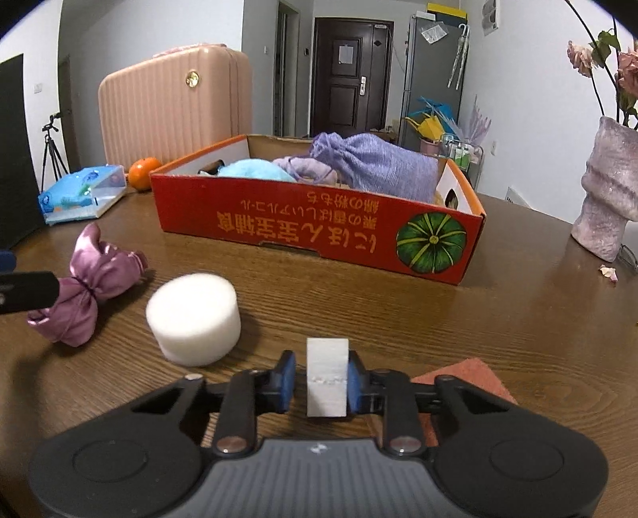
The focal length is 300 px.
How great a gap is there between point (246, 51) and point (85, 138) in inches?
102.79

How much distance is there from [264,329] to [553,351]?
0.235 meters

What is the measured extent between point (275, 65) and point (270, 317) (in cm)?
360.8

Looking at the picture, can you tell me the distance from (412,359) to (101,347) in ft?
0.727

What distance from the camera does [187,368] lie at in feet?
0.552

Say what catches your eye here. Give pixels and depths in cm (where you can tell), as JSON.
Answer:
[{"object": "shiny purple satin pouch", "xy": [90, 293], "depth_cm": 18.1}, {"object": "small white foam block", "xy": [327, 375], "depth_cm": 12.5}, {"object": "lavender drawstring bag", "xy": [379, 167], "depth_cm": 23.3}, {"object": "flat reddish sponge sheet", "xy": [471, 375]}, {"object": "round white sponge cylinder", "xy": [193, 318], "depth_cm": 15.8}, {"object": "brown wooden desk", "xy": [398, 314], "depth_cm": 21.8}]

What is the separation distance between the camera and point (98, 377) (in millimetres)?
152

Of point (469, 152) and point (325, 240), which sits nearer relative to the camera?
point (325, 240)

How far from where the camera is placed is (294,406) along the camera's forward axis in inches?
6.08

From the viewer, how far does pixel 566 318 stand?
220 millimetres

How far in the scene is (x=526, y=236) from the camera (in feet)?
1.168

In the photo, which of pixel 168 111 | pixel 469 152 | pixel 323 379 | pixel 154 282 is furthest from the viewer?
pixel 469 152

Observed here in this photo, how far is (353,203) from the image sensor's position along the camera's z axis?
0.747ft

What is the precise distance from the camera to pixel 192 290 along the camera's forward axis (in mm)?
176

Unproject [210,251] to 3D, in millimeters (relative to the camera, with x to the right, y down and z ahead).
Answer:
(-106, -35, 274)

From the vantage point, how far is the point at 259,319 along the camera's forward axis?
207mm

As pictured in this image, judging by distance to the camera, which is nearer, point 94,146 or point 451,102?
point 451,102

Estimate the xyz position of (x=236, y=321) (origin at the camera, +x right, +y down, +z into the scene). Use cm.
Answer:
(-5.1, 2.1, 17.7)
